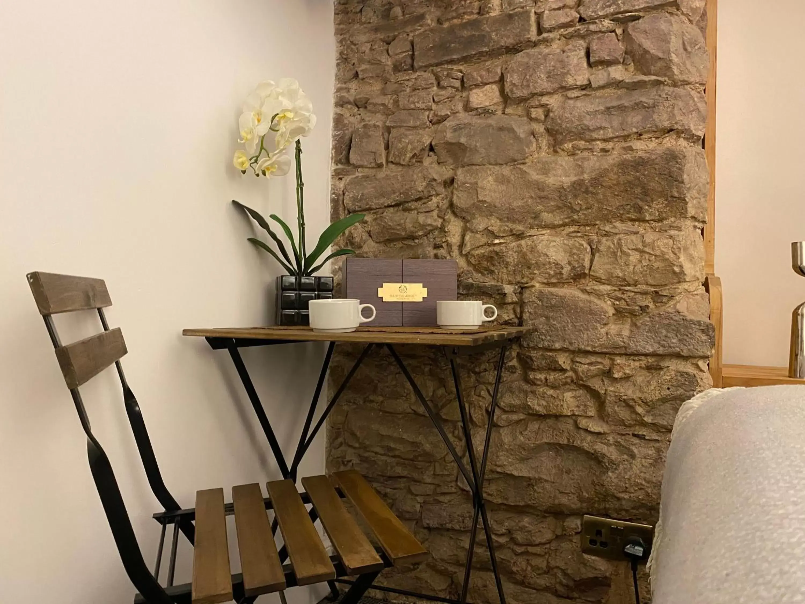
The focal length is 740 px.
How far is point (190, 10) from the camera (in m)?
1.35
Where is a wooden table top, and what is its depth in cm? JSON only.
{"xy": [361, 334], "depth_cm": 126.0}
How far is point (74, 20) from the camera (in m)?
1.12
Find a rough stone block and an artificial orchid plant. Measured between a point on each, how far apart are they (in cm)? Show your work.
Rough stone block: pixel (586, 188), depth ~ 151.0 cm
Artificial orchid plant: pixel (275, 162), depth ~ 146.4 cm
Difference in the image plane ~ 62.9 cm
Depth difference = 151.0 - 146.4 = 4.6 cm
Straight-line distance = sqrt(difference in the image plane**2 + depth difference**2) = sqrt(62.9**2 + 4.6**2) = 63.1 cm
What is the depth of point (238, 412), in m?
1.47
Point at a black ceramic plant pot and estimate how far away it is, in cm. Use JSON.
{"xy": [299, 297], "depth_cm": 149.8}
